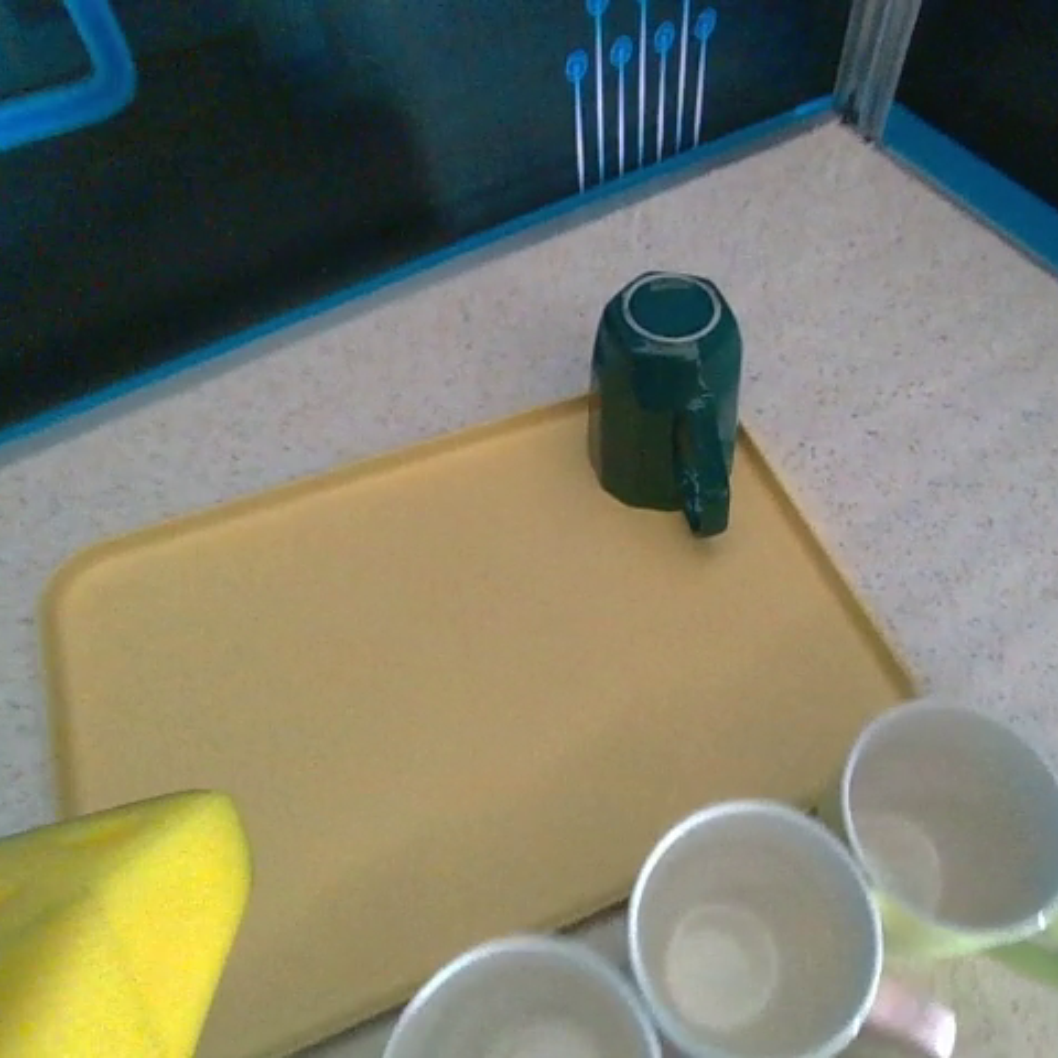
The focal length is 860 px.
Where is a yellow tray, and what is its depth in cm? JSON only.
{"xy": [457, 673], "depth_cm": 42.0}
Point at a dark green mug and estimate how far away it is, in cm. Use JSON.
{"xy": [666, 362], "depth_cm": 39.9}
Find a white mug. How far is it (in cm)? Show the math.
Pixel: (519, 997)
Edges: (415, 997), (638, 997)
Span in the image = 638 - 415 = 223 px
Physical span ≈ 6.7 cm
Distance from the camera = focal length · physical span / span in the image = 860 · 6.7 / 223 = 25.8 cm
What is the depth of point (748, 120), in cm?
70.9
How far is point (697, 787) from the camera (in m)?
0.395
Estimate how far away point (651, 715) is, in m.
0.413
